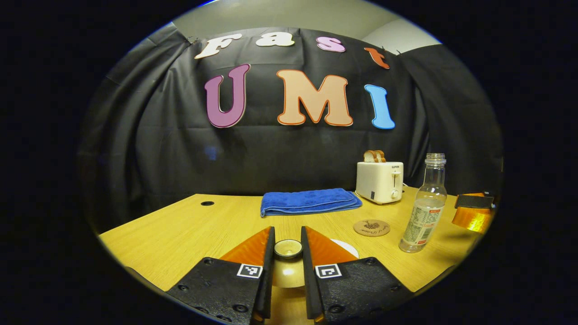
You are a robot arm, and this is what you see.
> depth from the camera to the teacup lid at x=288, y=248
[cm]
~10.1cm
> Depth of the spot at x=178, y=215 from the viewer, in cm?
~32.0cm
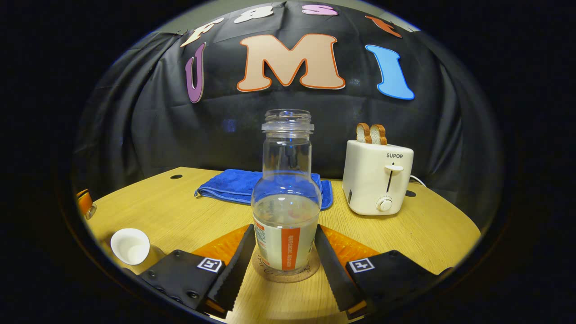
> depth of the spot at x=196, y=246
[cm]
~15.4cm
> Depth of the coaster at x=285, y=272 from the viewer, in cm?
~11.6cm
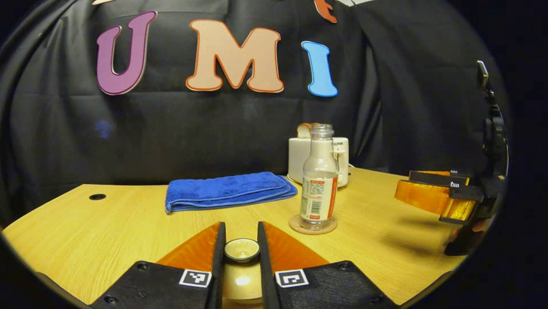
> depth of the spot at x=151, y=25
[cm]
~37.8cm
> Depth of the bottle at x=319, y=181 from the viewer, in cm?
~26.0cm
